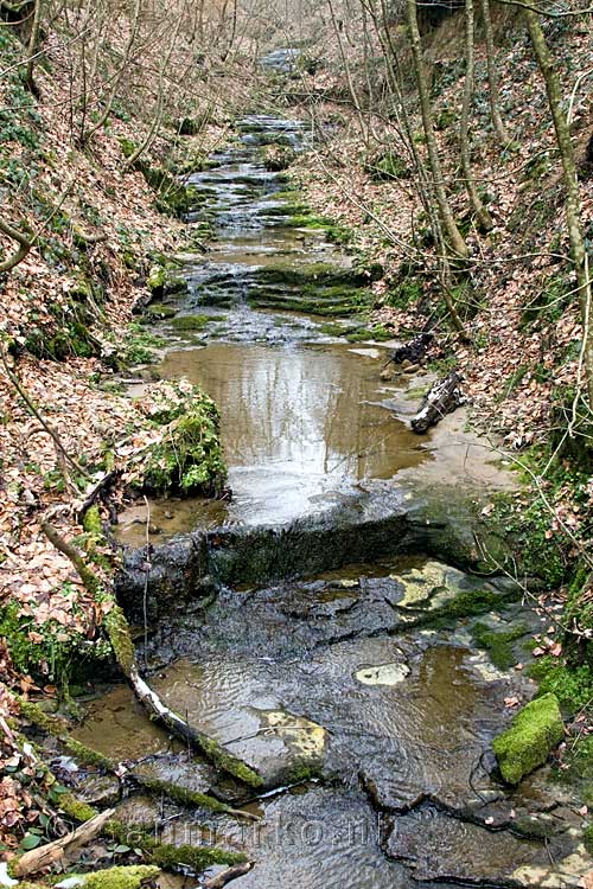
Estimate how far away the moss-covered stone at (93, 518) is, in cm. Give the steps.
Edges: (92, 505), (98, 536)
Actual size ~ 27.4 cm
Apparent size = sqrt((98 - 92)**2 + (536 - 505)**2) = 32 px
Focal length ~ 710 px
Depth = focal length * actual size / apparent size = 710 * 27.4 / 32 = 607.9 cm
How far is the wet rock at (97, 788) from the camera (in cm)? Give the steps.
Edges: (78, 793), (119, 793)
Actual size ~ 24.8 cm
Apparent size = 119 - 78 = 41 px
Depth = focal length * actual size / apparent size = 710 * 24.8 / 41 = 429.5 cm
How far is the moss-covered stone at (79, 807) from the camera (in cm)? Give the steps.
Edges: (58, 794), (94, 817)
Actual size ~ 23.5 cm
Apparent size = sqrt((94 - 58)**2 + (817 - 794)**2) = 43 px
Depth = focal length * actual size / apparent size = 710 * 23.5 / 43 = 388.0 cm
